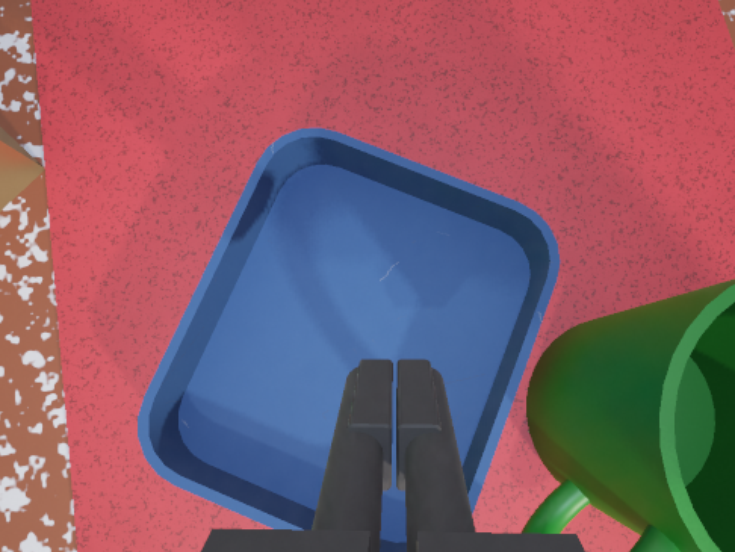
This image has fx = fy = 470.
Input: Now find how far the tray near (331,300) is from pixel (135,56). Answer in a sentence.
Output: Measured point to point, pixel (135,56) and the tray near (331,300) are 140 mm apart.
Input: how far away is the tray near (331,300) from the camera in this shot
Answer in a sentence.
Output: The z-distance from the camera to the tray near (331,300) is 186 mm.
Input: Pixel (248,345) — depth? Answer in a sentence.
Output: Looking through the camera, pixel (248,345) is about 184 mm away.
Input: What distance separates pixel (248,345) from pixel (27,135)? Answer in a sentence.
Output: Taking depth into account, pixel (248,345) and pixel (27,135) are 135 mm apart.
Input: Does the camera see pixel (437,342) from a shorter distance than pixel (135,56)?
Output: Yes
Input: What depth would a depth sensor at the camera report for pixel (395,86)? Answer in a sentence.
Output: In this image, the depth of pixel (395,86) is roughly 209 mm.
